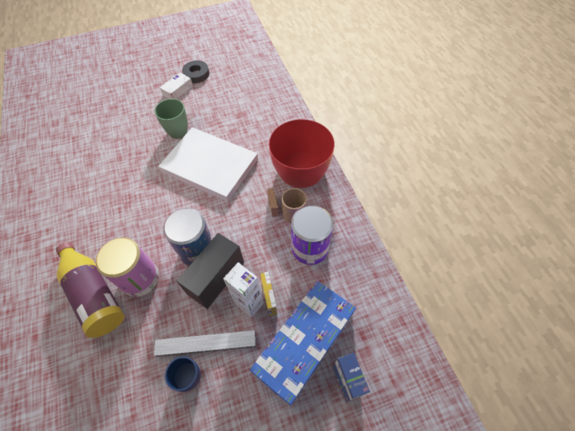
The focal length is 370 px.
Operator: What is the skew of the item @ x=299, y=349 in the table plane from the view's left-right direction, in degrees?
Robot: 53
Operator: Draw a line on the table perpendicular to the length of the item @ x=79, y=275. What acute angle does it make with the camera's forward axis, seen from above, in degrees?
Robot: 51
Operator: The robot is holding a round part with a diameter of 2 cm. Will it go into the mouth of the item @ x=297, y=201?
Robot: Yes.
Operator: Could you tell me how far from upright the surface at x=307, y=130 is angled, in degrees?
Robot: 7
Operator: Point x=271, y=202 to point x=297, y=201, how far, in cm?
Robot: 6
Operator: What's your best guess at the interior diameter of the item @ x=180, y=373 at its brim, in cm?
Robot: 5
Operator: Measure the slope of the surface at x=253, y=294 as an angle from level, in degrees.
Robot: 90
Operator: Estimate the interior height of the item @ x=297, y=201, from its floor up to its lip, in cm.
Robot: 6
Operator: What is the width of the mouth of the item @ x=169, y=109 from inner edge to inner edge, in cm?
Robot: 6
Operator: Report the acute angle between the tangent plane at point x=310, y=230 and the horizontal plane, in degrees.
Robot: 0
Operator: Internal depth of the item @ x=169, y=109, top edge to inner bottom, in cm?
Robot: 7
